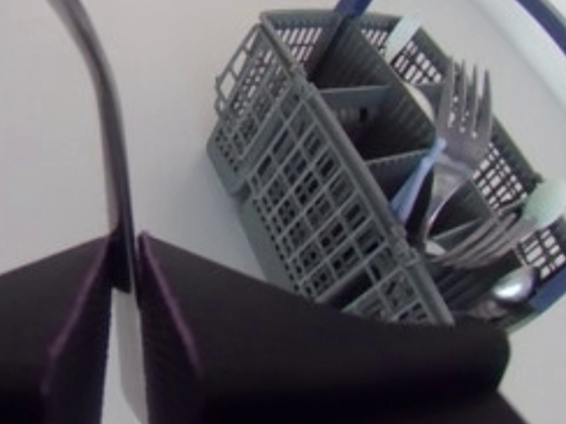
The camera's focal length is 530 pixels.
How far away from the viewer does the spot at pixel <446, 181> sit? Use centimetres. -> The depth is 22.4 centimetres.
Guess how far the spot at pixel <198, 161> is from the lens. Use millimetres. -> The spot at pixel <198, 161> sits about 370 millimetres away.
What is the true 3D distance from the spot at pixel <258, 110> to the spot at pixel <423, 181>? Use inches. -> Roughly 4.8 inches.
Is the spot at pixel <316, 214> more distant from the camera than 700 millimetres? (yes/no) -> No.
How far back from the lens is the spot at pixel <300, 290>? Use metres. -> Depth: 0.299 metres.
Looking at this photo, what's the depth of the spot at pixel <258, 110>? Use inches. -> It's about 12.1 inches away.
